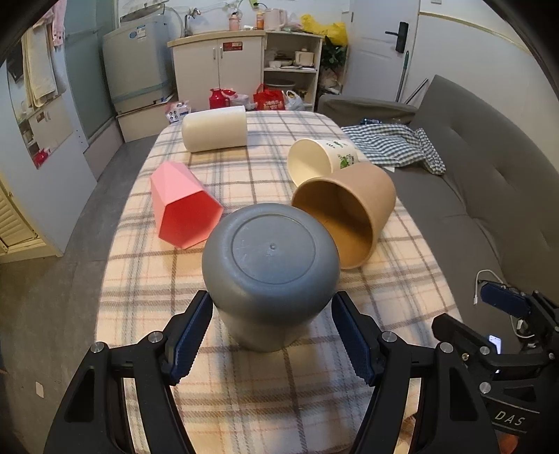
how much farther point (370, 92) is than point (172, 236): 105.7 cm
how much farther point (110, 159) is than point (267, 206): 116.9 cm
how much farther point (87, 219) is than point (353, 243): 68.4 cm
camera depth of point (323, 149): 21.9 cm
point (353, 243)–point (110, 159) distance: 185.2 cm
